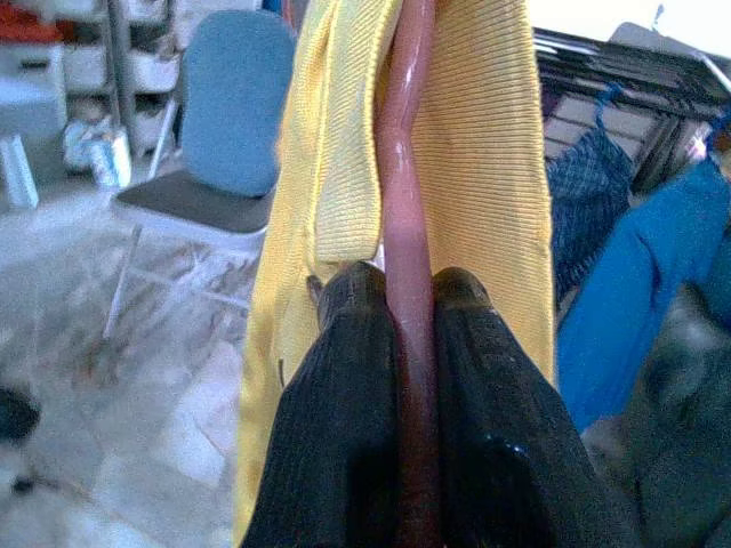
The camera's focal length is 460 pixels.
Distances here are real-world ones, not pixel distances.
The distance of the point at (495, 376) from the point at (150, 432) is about 110.0 centimeters.
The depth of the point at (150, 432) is 98.5 centimeters.
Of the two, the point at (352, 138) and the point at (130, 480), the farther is the point at (130, 480).
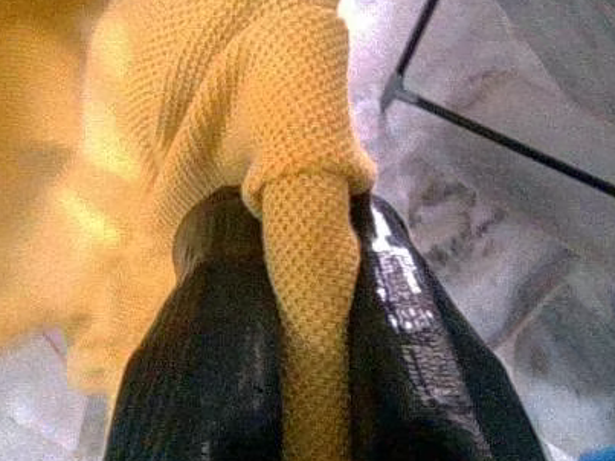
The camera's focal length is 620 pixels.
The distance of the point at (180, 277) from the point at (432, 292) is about 2.9 centimeters.
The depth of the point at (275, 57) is 7.4 centimeters.
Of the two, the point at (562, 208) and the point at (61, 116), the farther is the point at (562, 208).
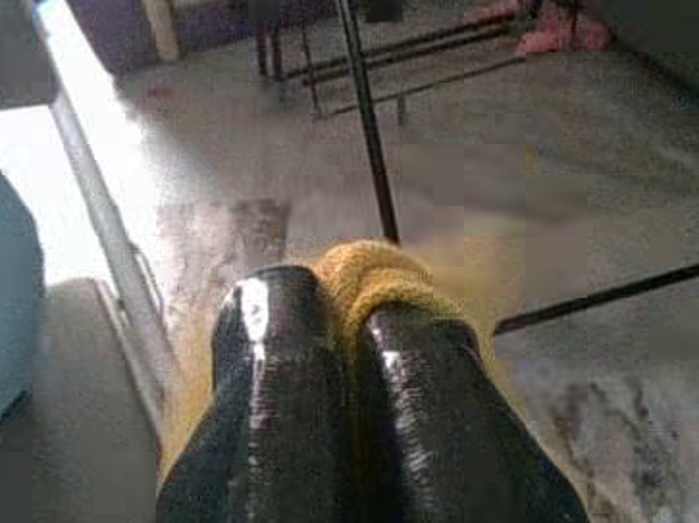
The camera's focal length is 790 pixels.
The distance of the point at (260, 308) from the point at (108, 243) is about 47.9 centimeters.
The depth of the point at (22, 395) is 51.1 centimeters.
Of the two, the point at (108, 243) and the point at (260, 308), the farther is the point at (108, 243).
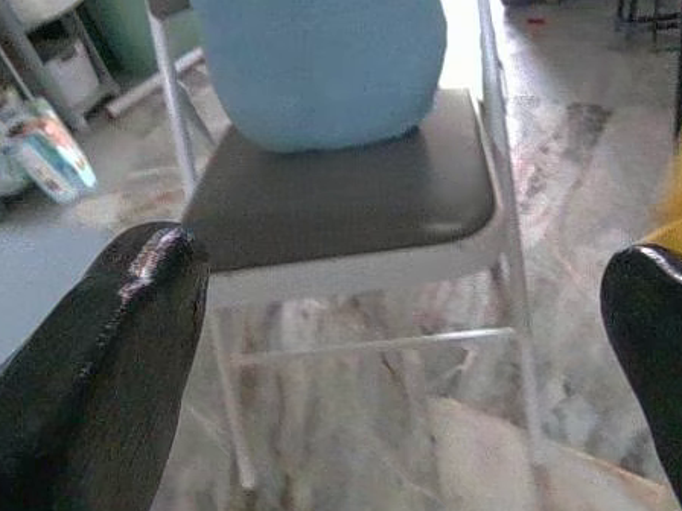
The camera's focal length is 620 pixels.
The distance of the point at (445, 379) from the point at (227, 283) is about 45.8 centimeters.
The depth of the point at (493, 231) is 58.1 centimeters.
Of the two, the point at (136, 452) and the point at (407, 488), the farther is the point at (407, 488).
